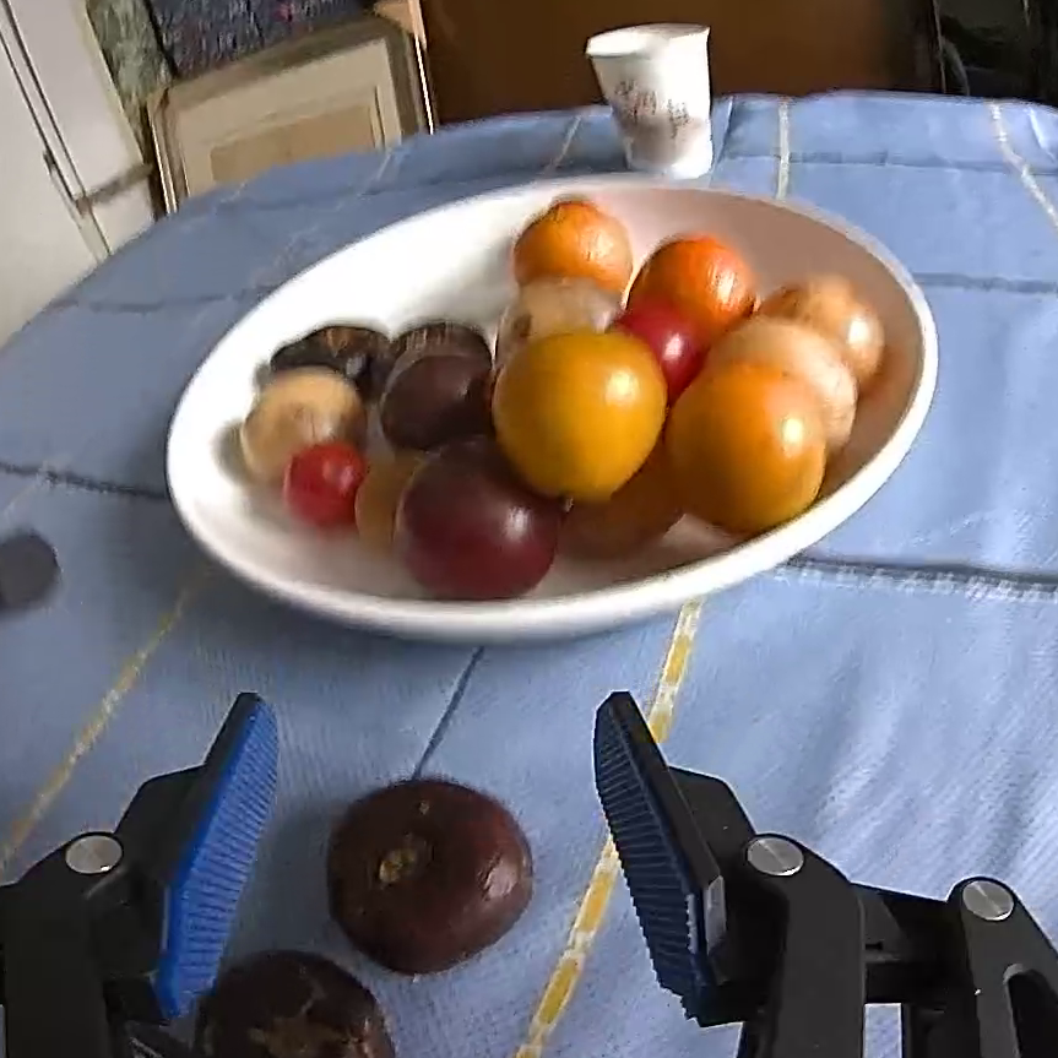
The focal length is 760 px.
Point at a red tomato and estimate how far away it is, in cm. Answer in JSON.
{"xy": [321, 477], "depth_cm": 21.8}
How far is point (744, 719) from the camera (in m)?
0.159
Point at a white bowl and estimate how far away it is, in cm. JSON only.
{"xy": [444, 261], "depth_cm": 33.4}
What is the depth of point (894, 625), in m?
0.162
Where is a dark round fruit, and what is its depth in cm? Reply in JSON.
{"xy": [430, 875], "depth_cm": 13.4}
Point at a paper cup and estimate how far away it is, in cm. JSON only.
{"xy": [655, 85], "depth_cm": 36.4}
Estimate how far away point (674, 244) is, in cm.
22.3
